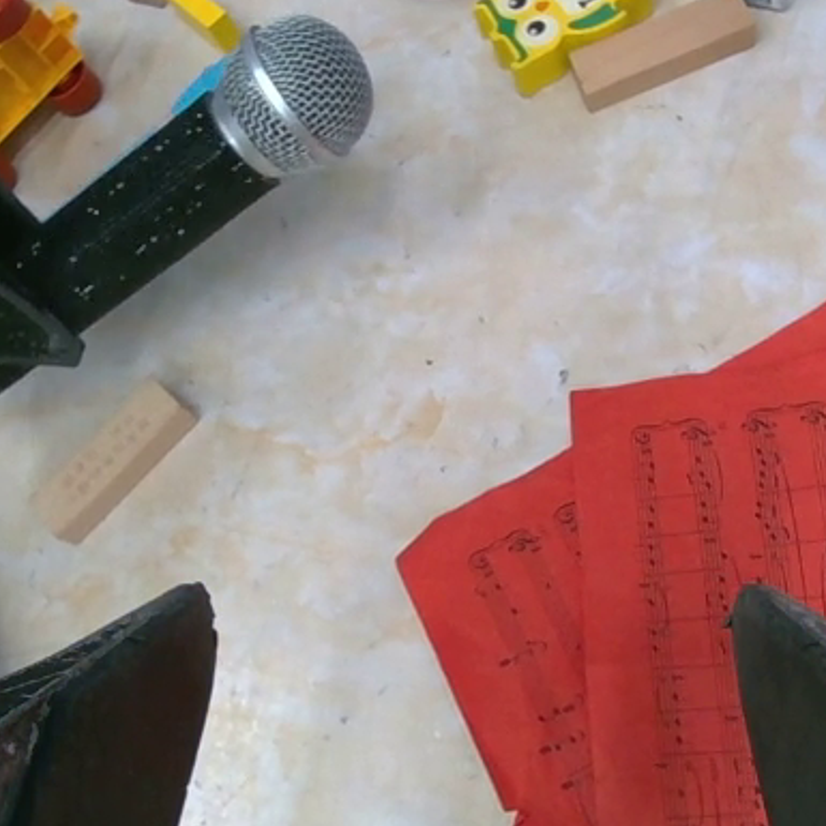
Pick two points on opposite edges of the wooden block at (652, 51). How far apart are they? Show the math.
Real span ≈ 7.7 cm
Edge pixels: (577, 83), (751, 11)
Span in pixels = sqrt((751 - 577)^2 + (83 - 11)^2) = 188 px
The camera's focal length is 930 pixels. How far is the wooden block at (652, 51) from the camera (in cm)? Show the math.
Depth = focal length * real span / span in pixels = 930 * 7.7 / 188 = 38.1 cm
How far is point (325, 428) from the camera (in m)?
0.38
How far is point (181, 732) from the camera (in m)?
0.13
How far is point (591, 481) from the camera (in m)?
0.34
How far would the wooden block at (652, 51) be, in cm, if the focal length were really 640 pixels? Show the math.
Depth = focal length * real span / span in pixels = 640 * 7.7 / 188 = 26.2 cm
